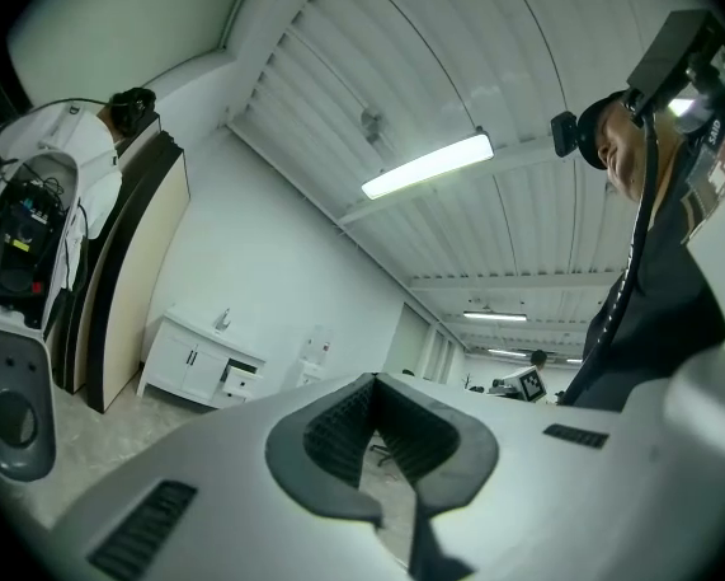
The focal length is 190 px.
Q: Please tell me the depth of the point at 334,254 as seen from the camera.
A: Around 291.3 cm.
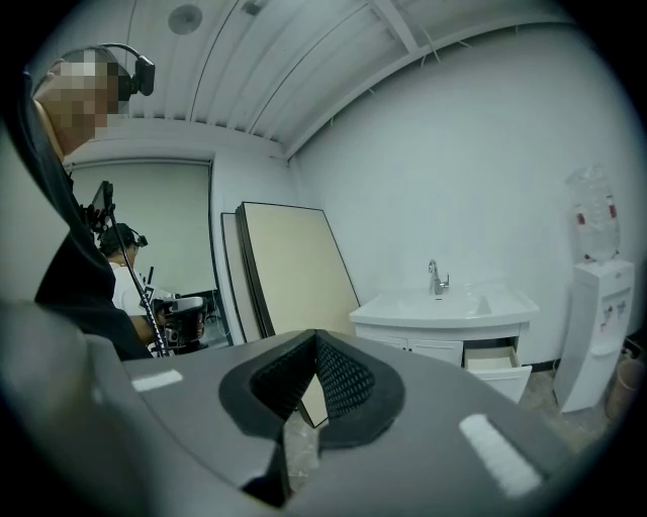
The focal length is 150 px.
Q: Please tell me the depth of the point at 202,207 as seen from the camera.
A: Around 140.8 cm.
